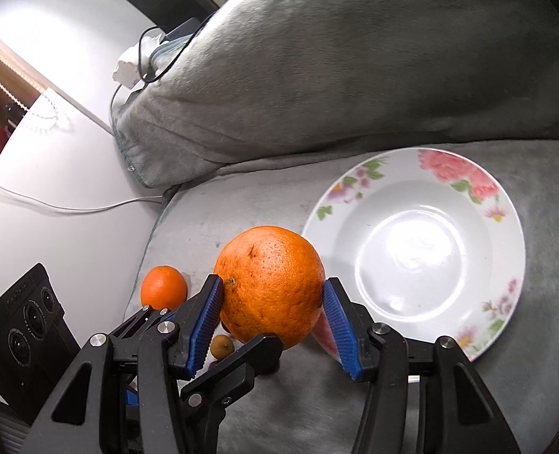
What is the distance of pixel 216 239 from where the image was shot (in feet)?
1.041

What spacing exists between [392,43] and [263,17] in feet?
0.324

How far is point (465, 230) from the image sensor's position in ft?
0.456

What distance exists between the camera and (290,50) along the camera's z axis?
148 mm

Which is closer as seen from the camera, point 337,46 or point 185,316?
point 185,316

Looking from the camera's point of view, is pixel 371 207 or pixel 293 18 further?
pixel 371 207

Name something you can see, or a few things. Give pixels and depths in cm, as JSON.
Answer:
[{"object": "large orange", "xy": [270, 286], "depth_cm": 11.0}, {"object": "plate", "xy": [416, 248], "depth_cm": 16.4}]

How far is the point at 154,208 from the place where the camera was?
0.464 meters

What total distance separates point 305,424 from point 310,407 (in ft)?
0.055

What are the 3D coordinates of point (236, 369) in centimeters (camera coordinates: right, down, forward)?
(-1.8, 6.4, 9.1)

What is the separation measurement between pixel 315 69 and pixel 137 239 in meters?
0.448

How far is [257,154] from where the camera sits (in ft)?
1.040

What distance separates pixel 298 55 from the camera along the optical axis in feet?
0.497

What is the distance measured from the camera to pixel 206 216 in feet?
1.167

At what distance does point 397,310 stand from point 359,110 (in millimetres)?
169

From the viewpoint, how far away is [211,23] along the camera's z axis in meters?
0.158

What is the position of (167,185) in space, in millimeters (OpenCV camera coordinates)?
(-209, -78, 408)

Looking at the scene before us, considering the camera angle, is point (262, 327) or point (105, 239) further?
point (105, 239)
